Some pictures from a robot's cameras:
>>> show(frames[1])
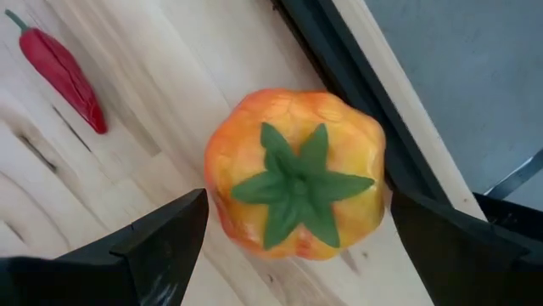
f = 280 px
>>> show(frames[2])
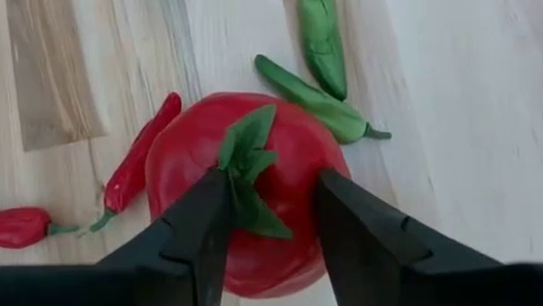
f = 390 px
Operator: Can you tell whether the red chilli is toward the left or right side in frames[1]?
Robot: left
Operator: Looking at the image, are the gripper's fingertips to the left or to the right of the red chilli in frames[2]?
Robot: right
